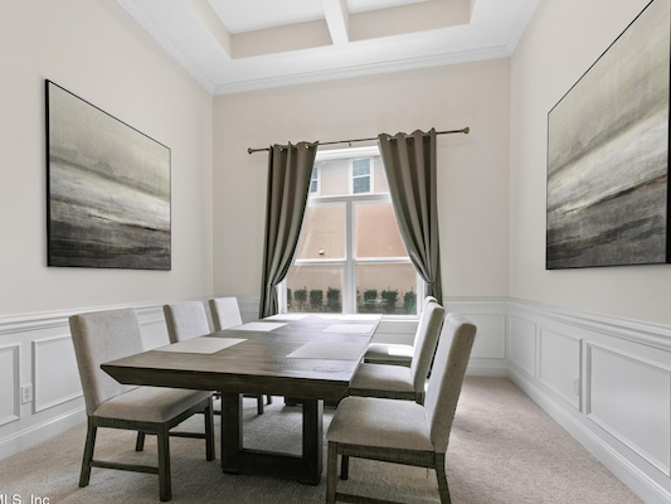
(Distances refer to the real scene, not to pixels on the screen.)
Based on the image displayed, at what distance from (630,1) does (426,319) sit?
6.39 feet

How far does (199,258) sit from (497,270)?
3135 millimetres

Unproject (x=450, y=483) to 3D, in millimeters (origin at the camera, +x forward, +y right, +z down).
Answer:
(1901, 567, 1155)

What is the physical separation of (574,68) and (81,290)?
12.0ft

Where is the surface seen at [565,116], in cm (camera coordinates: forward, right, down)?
(263, 154, -91)

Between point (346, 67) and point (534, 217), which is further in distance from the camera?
point (346, 67)

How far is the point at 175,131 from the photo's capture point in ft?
12.1

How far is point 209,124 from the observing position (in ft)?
14.2

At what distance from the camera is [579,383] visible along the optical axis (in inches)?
96.1

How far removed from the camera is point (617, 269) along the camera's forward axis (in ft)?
6.78

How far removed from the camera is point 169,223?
11.6 ft

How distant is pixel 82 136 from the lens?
2.53 meters

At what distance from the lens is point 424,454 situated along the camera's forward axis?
4.72ft

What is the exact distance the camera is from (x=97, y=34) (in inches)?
106

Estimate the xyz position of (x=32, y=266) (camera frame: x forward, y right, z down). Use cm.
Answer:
(220, -186, 9)

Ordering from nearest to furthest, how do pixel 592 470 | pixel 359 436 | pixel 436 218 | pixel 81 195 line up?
1. pixel 359 436
2. pixel 592 470
3. pixel 81 195
4. pixel 436 218

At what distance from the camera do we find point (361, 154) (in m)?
4.19

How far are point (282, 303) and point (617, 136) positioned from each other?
3330 mm

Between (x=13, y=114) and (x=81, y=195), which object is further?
(x=81, y=195)

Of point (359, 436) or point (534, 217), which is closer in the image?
point (359, 436)

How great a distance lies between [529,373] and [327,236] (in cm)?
235

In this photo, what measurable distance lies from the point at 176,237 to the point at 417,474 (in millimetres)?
2954

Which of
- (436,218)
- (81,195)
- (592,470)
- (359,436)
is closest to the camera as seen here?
(359,436)
